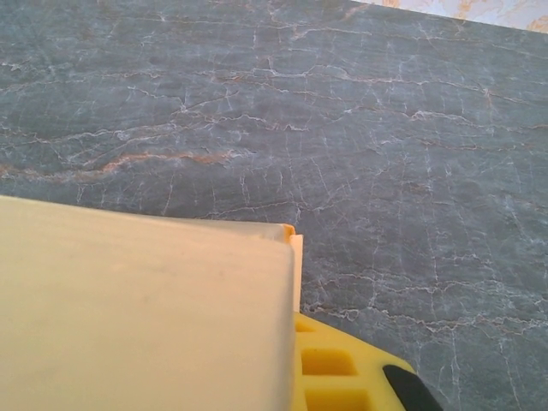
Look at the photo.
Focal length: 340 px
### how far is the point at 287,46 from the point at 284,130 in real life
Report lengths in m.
I'd say 0.107 m.

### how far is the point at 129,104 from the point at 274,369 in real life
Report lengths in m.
I'd say 0.250 m.

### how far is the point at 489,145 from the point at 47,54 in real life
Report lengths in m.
I'd say 0.371 m.

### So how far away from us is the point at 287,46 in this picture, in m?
Approximately 0.299 m.

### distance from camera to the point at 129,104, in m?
0.258 m or so.

